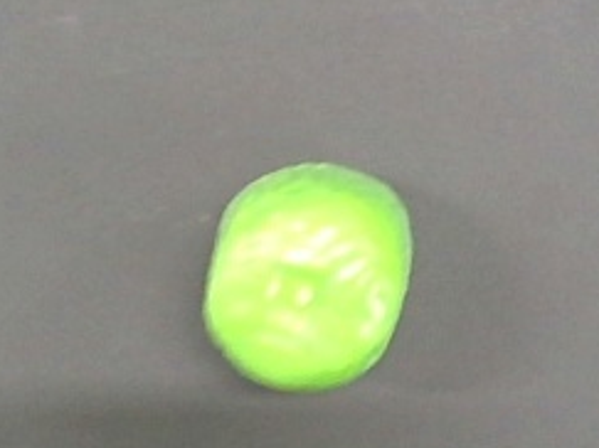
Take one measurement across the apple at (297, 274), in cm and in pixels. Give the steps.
Real size ~ 6.2 cm
Edge pixels: (211, 253), (404, 301)
Apparent size = sqrt((404 - 211)**2 + (301 - 253)**2) = 199 px
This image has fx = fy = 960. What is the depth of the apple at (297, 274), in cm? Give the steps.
Distance = focal length * real size / apparent size = 960 * 6.2 / 199 = 29.9 cm
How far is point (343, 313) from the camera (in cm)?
29.0
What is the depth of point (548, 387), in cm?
36.0
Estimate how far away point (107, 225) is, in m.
0.353
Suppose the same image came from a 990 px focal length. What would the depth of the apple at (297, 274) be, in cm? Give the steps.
Distance = focal length * real size / apparent size = 990 * 6.2 / 199 = 30.8 cm
